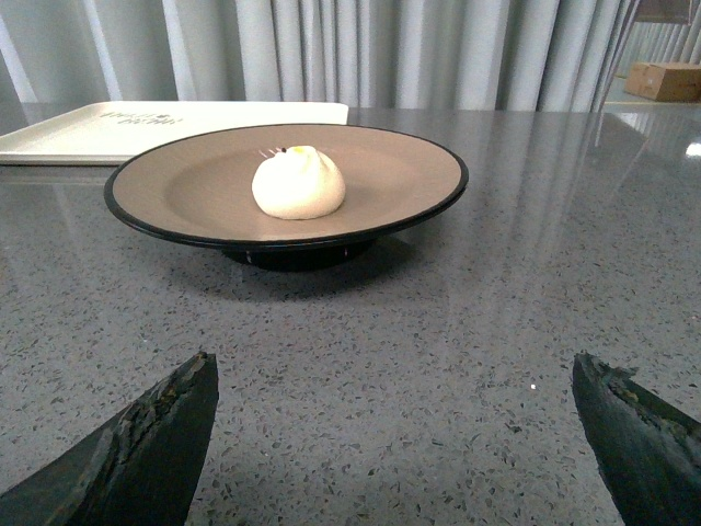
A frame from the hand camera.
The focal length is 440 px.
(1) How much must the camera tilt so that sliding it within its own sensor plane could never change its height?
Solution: around 60 degrees
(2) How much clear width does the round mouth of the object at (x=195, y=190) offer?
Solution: around 7.9 inches
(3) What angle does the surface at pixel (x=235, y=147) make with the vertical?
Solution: around 52 degrees
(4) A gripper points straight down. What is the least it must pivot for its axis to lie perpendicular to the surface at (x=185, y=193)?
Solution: around 36 degrees
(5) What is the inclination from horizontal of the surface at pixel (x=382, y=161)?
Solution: around 32 degrees
